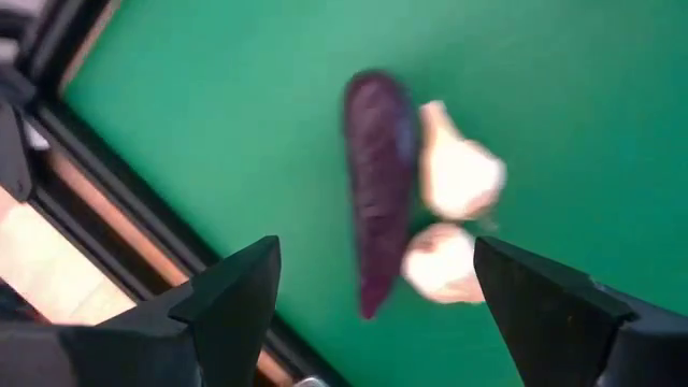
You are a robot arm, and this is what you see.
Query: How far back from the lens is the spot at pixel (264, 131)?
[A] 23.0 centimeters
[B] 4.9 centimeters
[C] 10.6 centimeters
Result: A
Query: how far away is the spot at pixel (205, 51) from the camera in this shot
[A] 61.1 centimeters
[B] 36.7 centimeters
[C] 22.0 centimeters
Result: C
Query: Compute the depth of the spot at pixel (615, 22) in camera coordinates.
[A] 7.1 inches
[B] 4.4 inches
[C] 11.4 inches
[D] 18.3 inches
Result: A
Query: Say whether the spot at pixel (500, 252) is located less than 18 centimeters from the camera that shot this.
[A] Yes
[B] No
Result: A
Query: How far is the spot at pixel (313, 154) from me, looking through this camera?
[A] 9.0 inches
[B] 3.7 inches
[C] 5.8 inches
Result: A
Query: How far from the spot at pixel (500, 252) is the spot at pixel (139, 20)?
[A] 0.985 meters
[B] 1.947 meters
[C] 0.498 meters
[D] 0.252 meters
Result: D
